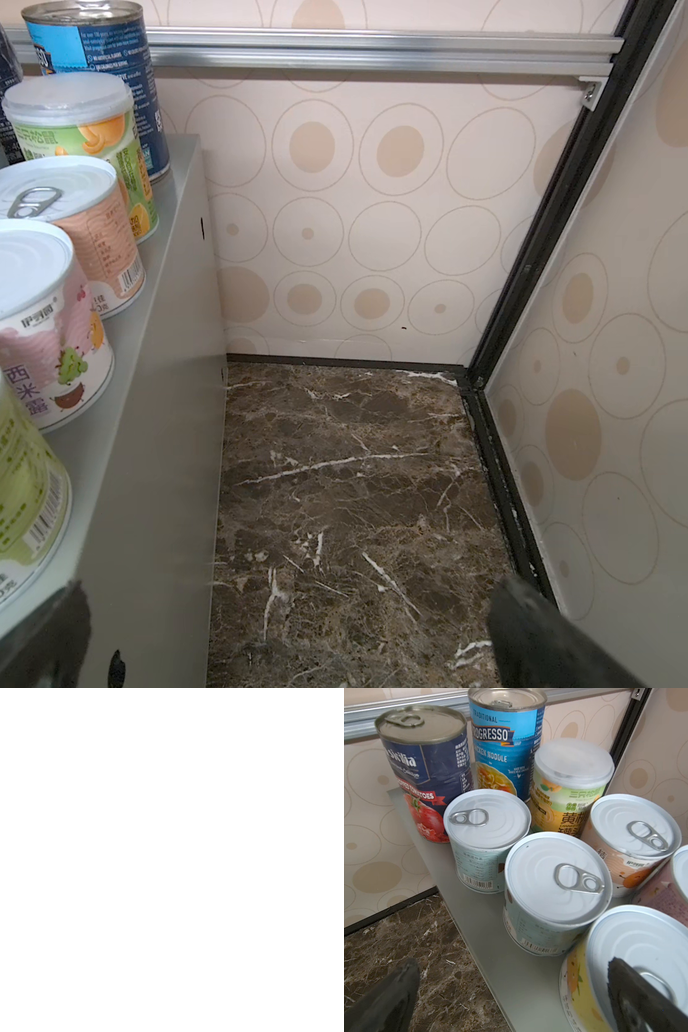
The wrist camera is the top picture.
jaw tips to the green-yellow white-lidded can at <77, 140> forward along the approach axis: 21.6 cm
